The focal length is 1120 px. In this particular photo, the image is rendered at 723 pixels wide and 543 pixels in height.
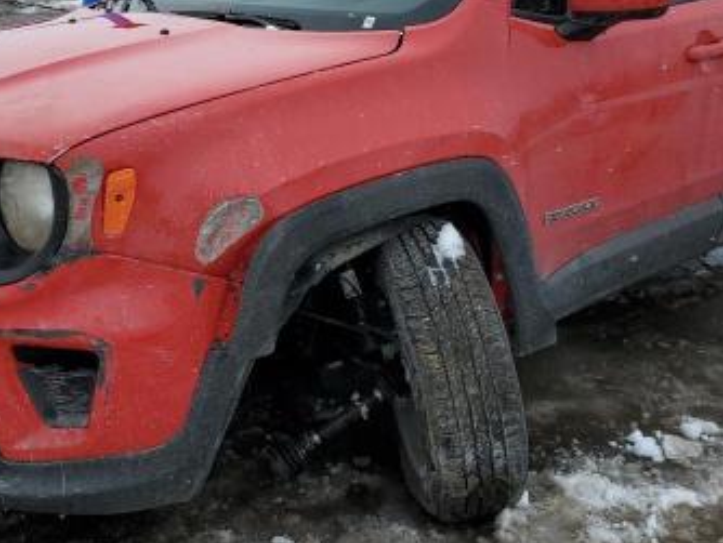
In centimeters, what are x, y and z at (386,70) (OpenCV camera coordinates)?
(6, -49, 270)

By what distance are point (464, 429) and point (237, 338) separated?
0.65 metres

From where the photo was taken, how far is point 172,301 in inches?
93.5

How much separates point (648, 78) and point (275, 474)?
1.60 m

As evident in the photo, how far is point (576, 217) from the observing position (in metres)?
3.20

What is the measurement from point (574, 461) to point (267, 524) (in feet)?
3.08

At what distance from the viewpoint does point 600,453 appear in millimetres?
3369

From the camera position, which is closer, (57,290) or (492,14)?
(57,290)

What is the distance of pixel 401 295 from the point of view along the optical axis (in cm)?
269

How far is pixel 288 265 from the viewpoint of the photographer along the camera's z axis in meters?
2.47

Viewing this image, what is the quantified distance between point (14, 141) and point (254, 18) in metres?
1.03

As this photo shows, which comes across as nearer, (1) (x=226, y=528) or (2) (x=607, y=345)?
(1) (x=226, y=528)

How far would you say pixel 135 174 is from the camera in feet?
7.66

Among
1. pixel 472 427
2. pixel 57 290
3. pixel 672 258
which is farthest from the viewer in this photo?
pixel 672 258

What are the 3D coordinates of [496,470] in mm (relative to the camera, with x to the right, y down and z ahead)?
(336, 493, 2825)

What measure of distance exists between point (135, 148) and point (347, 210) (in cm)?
51

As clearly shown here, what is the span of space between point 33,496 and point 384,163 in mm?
1074

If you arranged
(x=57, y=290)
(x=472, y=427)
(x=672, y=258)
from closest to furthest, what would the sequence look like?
1. (x=57, y=290)
2. (x=472, y=427)
3. (x=672, y=258)

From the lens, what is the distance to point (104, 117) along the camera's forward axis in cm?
240

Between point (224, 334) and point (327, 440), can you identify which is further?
point (327, 440)

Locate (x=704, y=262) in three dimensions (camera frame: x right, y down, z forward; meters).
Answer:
(1.57, -0.04, 5.16)

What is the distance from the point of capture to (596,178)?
10.6ft

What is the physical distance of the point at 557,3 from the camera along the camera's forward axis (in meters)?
3.12
